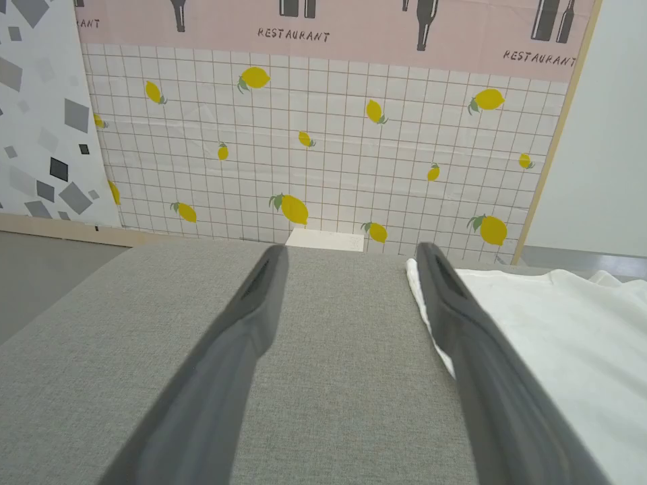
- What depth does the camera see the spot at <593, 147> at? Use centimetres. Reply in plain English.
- The spot at <593, 147> sits 94.2 centimetres from the camera.
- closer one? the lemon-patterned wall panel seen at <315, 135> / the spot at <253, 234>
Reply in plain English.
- In the comparison between the lemon-patterned wall panel seen at <315, 135> and the spot at <253, 234>, the closer to the camera is the lemon-patterned wall panel seen at <315, 135>.
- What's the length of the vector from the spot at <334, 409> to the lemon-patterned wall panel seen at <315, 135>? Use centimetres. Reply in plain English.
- distance from the spot at <334, 409> to the lemon-patterned wall panel seen at <315, 135> is roughly 75.8 centimetres
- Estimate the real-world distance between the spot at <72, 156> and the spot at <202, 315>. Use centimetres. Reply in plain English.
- From the spot at <72, 156> to the spot at <202, 315> it is 99.1 centimetres.
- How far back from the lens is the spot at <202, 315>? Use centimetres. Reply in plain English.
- The distance from the camera to the spot at <202, 315> is 35.2 centimetres.
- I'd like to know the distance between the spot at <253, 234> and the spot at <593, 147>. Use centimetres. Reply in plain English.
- A string stretched from the spot at <253, 234> to the spot at <593, 147> would measure 109.6 centimetres.
